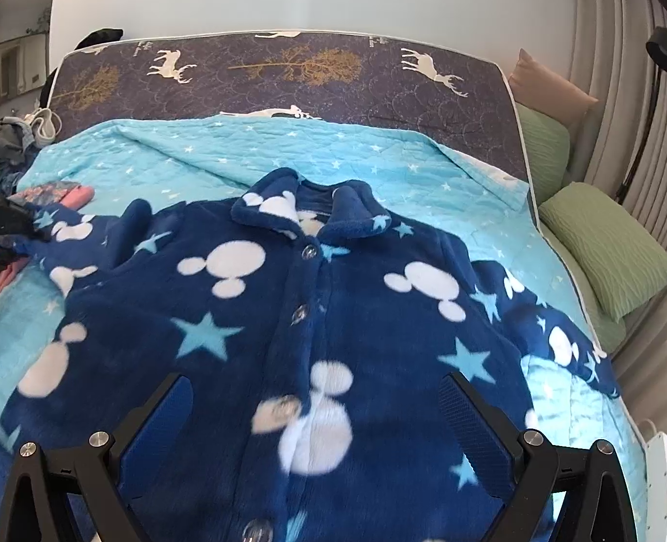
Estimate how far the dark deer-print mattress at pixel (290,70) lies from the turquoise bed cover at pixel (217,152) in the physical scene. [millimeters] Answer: 440 mm.
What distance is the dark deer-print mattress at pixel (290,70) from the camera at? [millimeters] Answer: 825 mm.
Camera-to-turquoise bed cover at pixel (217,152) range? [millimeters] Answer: 648 mm.
